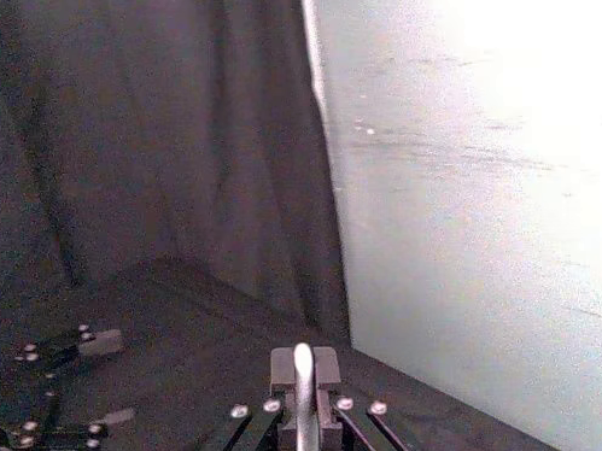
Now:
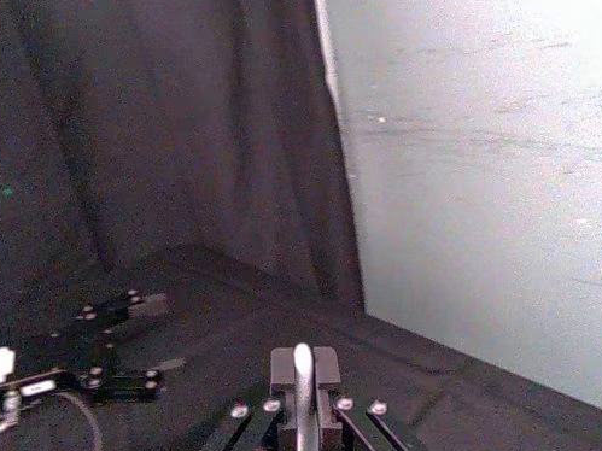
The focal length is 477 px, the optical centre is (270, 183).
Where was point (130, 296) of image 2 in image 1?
[81, 332]
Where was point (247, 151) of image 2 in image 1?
[229, 161]
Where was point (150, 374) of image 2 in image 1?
[93, 429]
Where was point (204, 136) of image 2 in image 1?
[183, 145]
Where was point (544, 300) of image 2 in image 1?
[538, 328]
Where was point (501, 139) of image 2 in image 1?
[495, 156]
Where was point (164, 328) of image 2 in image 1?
[130, 355]
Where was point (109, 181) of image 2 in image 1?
[80, 191]
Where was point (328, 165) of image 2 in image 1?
[314, 178]
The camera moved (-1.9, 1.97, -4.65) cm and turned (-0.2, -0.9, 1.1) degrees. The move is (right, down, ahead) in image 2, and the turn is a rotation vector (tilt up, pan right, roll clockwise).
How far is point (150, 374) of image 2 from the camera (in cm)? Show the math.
Same point in image 1: (93, 429)
Lens distortion: small
Without the rotation = (93, 429) rotated by (0.2, 0.9, -1.1) degrees = (106, 429)
Parallax in y = 429 - 374 = 55 px
Pixels from centre = 429 - 183 = 246 px
Depth = (focal length * move down - pixels from centre * move ahead) / parallax = (477 * 1.97 - 246 * (-4.65)) / 55 = (939.69 - (-1143.9)) / 55 = 2083.59 / 55 = 37.9 cm
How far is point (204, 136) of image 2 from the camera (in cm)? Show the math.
Same point in image 1: (183, 145)
Lens distortion: small
Without the rotation = (183, 145) rotated by (0.2, 0.9, -1.1) degrees = (190, 145)
Parallax in x = 190 - 204 = -14 px
Pixels from centre = 190 - 270 = -80 px
Depth = (focal length * move right - pixels from centre * move ahead) / parallax = (477 * (-1.9) - (-80) * (-4.65)) / (-14) = (-906.3 - 372) / (-14) = -1278.3 / (-14) = 91.3 cm
